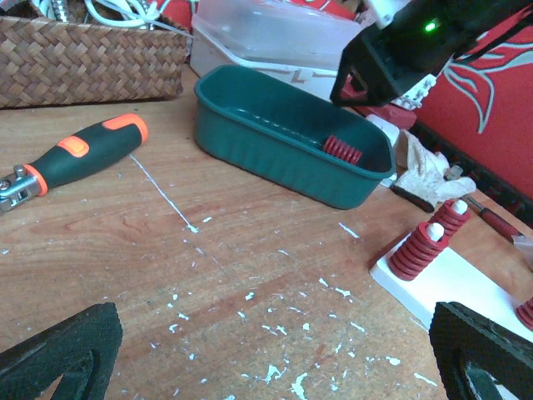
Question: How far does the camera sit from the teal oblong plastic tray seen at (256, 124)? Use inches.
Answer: 13.0in.

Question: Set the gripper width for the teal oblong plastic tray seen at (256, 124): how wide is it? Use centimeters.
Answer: 21.1cm.

